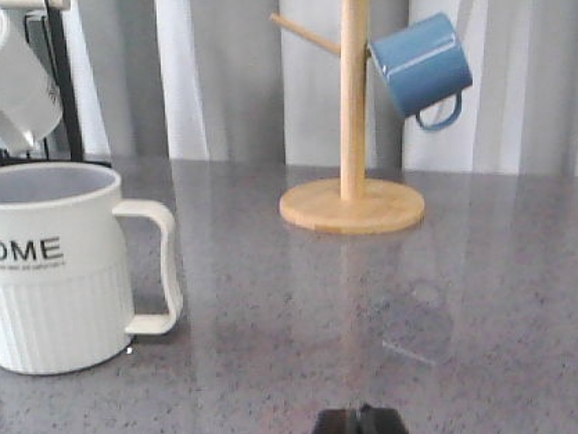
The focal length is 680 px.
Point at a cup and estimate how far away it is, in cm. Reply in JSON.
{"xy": [42, 240], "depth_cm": 33.1}
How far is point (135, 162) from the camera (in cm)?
76.2
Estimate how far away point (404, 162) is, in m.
0.753
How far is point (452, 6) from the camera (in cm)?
67.2
